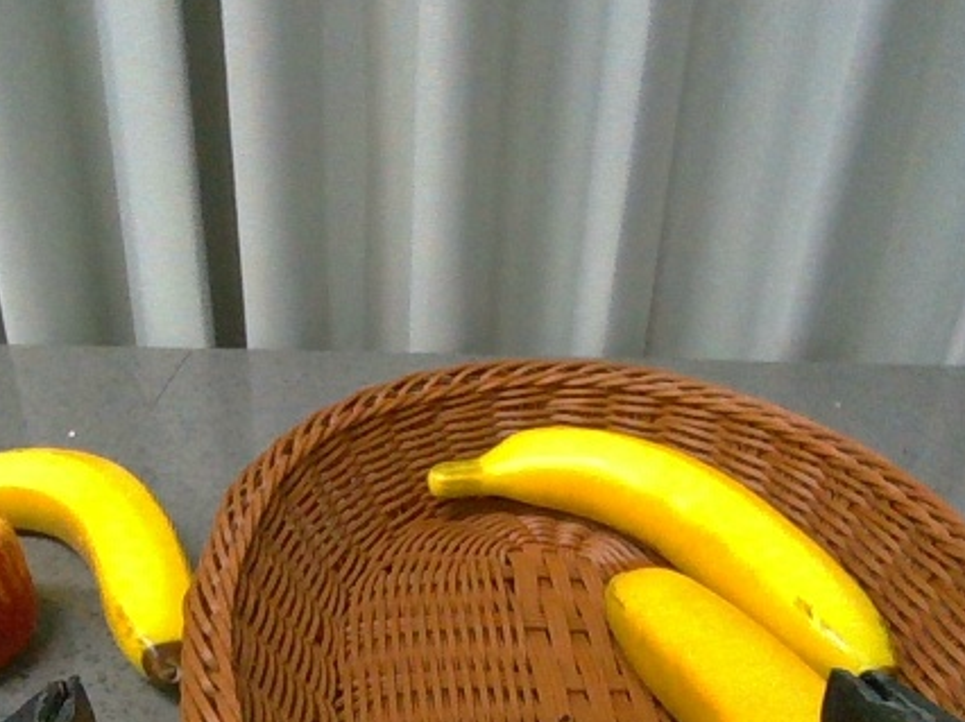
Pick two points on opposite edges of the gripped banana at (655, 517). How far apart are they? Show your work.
Real span: about 16.4 cm
Opposite edges: (496, 444), (883, 623)
Apparent span = sqrt((883 - 496)^2 + (623 - 444)^2) = 426 px
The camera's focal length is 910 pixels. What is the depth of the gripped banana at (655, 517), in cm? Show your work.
Depth = focal length * real span / apparent span = 910 * 16.4 / 426 = 35.0 cm
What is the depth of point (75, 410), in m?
0.540
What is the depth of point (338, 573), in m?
0.359
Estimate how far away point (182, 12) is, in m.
0.538
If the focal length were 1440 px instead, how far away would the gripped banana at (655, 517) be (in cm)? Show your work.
Depth = focal length * real span / apparent span = 1440 * 16.4 / 426 = 55.4 cm
